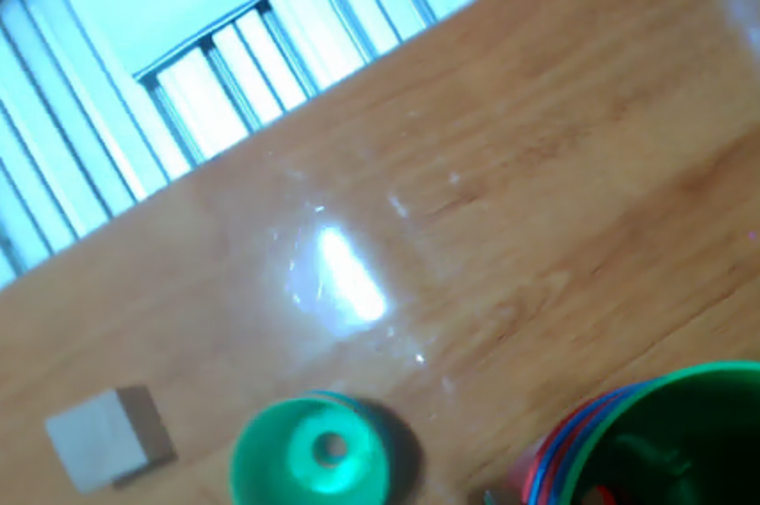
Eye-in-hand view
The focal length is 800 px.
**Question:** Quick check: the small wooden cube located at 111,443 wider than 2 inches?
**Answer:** yes

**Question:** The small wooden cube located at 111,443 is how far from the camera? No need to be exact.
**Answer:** 48 centimetres

